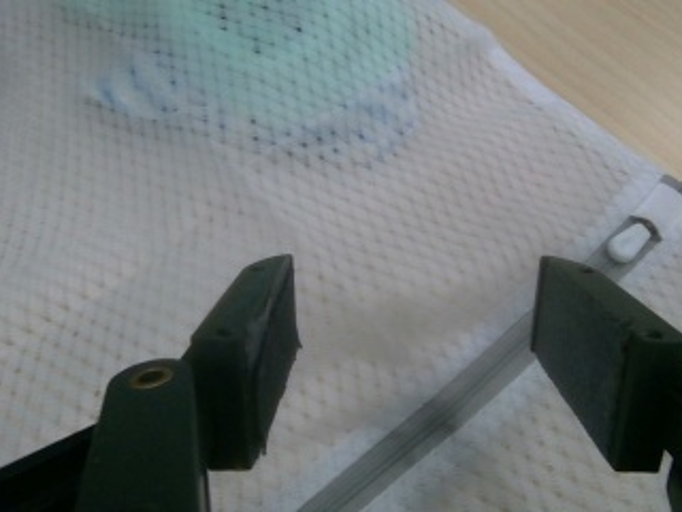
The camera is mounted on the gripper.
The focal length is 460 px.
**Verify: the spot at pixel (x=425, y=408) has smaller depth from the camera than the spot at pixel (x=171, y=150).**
yes

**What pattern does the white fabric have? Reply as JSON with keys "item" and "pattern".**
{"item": "white fabric", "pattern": "mesh grid of small holes"}

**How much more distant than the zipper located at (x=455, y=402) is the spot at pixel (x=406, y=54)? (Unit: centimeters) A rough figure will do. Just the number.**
6

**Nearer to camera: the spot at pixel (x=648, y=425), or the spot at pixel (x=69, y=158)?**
spot at pixel (x=648, y=425)

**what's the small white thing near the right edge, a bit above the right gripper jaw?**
a zipper pull

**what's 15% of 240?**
36

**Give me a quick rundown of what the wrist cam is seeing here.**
A white mesh bag with a grey zipper lies on a light wood-look surface, with the gripper's two dark jaws open over it. Something pale green and something white with blue markings show through the mesh near the top.

